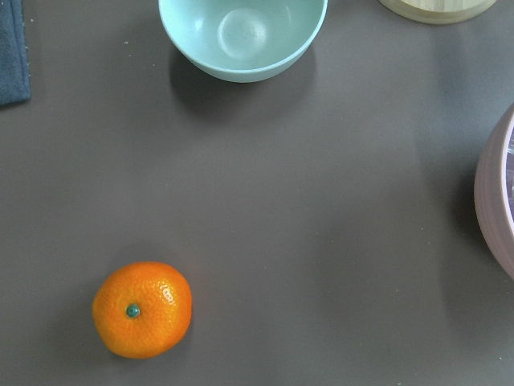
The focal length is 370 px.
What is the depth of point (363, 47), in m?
0.348
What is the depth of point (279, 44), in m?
0.334
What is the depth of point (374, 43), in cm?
34.9
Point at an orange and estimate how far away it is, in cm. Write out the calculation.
Pixel: (141, 305)
Endpoints: (92, 310), (191, 310)
Span in the image = 191 − 92 = 99 px
Real span ≈ 7.1 cm
Depth = focal length × real span / span in the image = 370 × 7.1 / 99 = 26.5 cm
